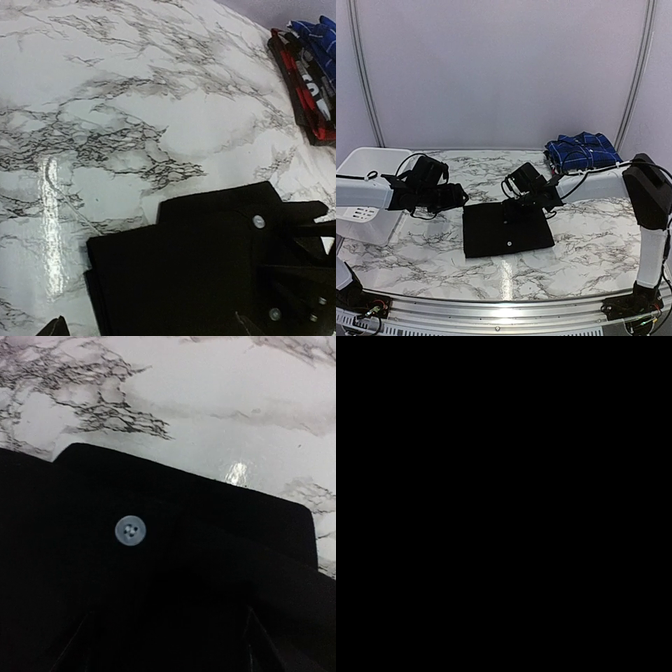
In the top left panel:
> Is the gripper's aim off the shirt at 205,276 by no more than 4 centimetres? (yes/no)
No.
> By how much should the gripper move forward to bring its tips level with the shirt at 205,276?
Approximately 9 centimetres.
